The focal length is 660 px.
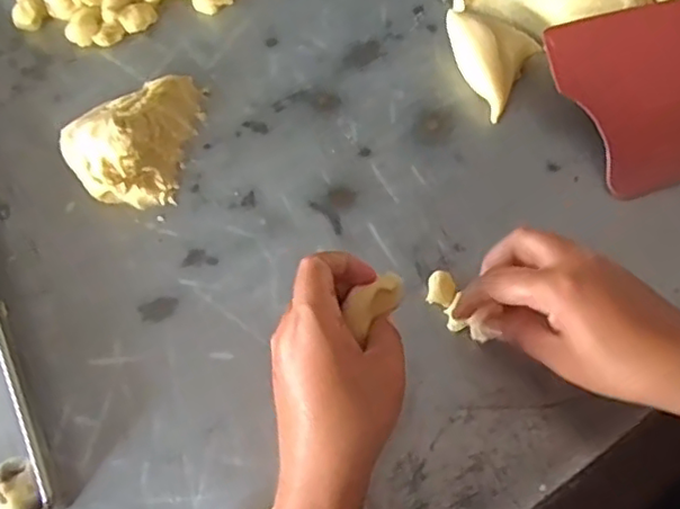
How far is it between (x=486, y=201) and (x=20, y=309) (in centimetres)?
33.7

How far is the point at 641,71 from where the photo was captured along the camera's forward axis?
1.570 ft

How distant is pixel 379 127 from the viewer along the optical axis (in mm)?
512

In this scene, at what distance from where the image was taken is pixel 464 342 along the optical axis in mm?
440

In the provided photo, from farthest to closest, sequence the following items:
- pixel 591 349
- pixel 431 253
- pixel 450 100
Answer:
pixel 450 100, pixel 431 253, pixel 591 349

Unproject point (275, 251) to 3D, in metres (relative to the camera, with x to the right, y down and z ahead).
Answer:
(-0.046, -0.002, 0.472)

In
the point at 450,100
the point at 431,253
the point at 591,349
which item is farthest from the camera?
the point at 450,100

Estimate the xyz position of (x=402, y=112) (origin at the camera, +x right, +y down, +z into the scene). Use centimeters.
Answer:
(4.9, -11.1, 51.7)

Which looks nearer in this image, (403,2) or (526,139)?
(526,139)

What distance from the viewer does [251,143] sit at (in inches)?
20.14

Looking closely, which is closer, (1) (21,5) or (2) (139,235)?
(2) (139,235)

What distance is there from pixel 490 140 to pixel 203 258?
0.231 m

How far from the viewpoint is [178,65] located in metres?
0.550

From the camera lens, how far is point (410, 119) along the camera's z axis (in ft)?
1.685

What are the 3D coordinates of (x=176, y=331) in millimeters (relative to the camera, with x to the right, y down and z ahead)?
(-111, 52, 452)

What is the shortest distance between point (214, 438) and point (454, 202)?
0.768ft

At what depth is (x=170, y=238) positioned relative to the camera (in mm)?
481

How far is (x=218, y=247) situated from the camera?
476mm

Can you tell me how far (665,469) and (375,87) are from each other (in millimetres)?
335

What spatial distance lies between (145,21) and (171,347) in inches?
11.39

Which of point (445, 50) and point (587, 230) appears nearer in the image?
point (587, 230)

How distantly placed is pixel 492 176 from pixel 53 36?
389 millimetres

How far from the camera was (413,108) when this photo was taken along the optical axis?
0.517 metres
